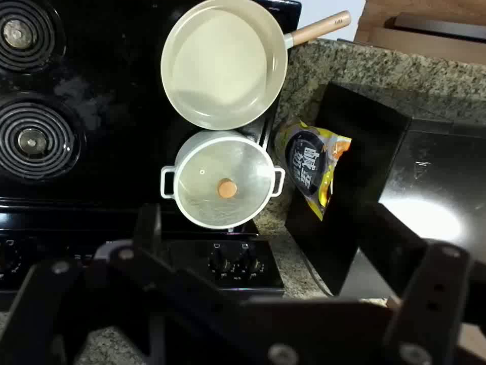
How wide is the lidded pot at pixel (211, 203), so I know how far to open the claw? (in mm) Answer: ~238 millimetres
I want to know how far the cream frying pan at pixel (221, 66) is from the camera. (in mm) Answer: ~848 millimetres
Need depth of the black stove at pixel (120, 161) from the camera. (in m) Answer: ~0.931 metres
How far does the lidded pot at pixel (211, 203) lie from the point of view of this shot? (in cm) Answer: ~90.7 centimetres
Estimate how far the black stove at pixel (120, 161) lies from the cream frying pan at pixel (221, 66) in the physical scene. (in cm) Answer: ~33.7 centimetres
